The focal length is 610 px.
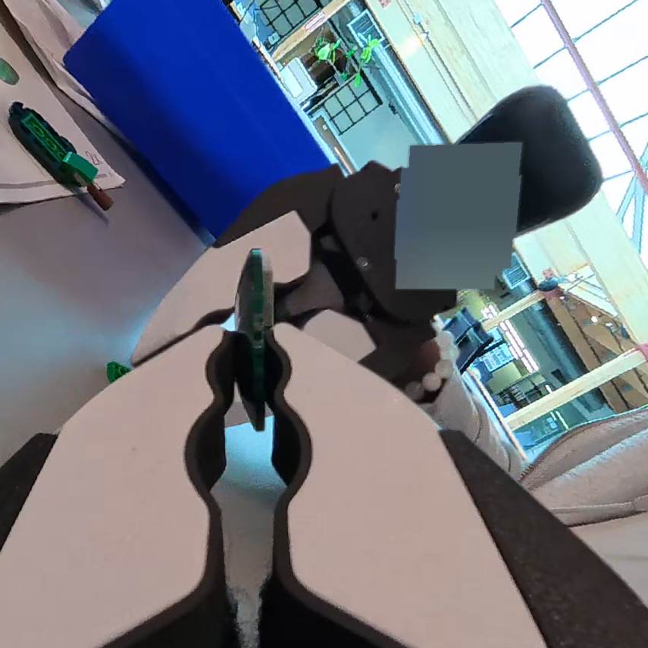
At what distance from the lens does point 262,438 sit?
340 mm

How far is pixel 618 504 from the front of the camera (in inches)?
13.08

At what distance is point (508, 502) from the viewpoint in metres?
0.084

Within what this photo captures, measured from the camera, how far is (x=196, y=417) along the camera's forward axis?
0.312ft

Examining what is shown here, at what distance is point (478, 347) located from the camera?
4074mm

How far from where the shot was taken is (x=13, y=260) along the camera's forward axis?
0.704 feet

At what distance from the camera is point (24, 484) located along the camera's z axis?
8.0 cm
